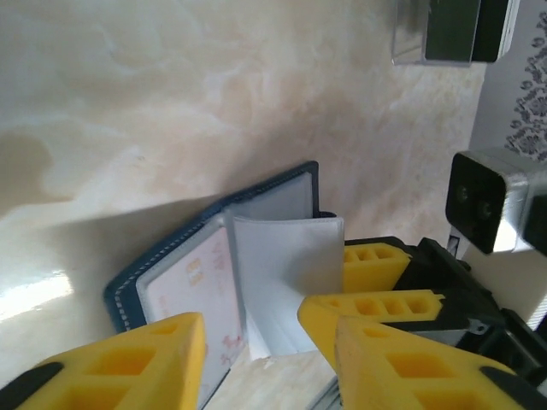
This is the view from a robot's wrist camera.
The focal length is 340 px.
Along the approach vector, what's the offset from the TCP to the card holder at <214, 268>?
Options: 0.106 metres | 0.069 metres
0.069 metres

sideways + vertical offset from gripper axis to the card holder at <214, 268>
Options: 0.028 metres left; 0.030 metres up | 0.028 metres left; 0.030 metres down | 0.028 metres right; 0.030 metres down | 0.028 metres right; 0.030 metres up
0.028 metres left; 0.030 metres down

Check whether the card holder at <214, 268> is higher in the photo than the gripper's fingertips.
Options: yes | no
yes

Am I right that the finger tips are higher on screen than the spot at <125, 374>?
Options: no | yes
yes

